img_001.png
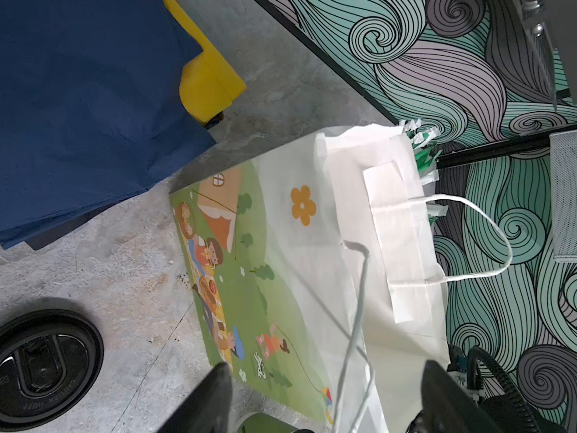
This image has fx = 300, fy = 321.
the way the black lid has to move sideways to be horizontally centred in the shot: right.
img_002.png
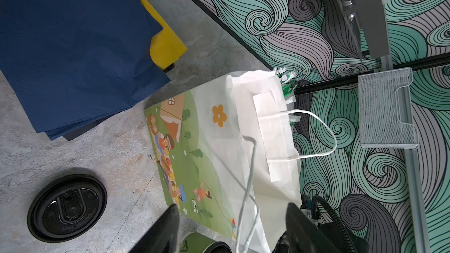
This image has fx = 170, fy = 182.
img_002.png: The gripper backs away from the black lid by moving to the right.
